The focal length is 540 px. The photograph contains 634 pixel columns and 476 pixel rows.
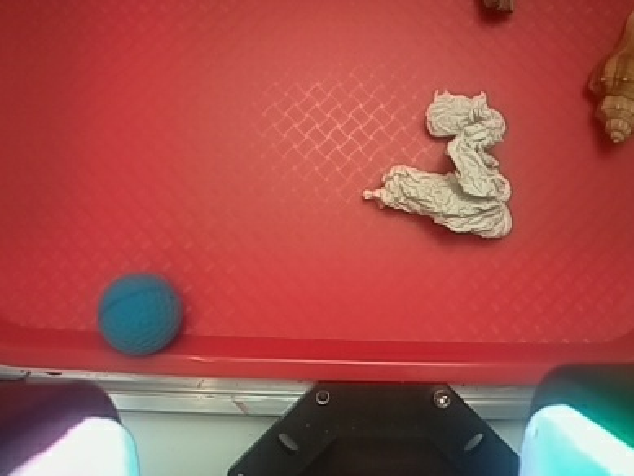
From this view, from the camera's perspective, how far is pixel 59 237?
0.295m

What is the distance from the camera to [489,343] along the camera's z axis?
11.30 inches

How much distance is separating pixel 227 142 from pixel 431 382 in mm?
167

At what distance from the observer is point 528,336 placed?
28.7 centimetres

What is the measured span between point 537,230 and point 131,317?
0.709ft

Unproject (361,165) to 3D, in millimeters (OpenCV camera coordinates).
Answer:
(24, -40, 293)

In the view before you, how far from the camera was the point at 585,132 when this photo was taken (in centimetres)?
29.2

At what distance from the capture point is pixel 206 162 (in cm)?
29.5

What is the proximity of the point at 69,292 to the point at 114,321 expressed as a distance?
48mm

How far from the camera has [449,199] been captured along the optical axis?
0.268 m

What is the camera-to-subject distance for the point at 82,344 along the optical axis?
0.283 m

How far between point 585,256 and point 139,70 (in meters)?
0.268

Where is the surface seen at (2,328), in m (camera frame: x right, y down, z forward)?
(-0.172, 0.050, 0.288)

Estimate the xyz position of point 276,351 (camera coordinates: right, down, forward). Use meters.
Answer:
(-0.021, 0.059, 0.283)

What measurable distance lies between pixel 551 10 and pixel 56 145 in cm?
29.2

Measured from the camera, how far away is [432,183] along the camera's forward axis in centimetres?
27.3

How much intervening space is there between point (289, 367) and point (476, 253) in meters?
0.116

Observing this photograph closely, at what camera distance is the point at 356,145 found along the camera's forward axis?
294mm
